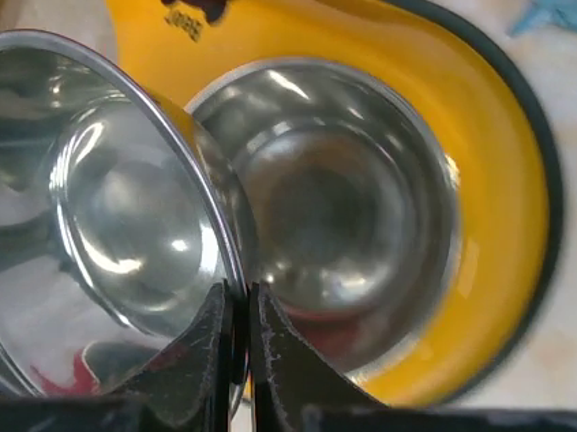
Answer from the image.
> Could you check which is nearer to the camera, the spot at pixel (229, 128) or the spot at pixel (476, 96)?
spot at pixel (476, 96)
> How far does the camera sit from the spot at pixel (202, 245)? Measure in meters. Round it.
0.19
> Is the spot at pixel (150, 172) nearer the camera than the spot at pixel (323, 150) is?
yep
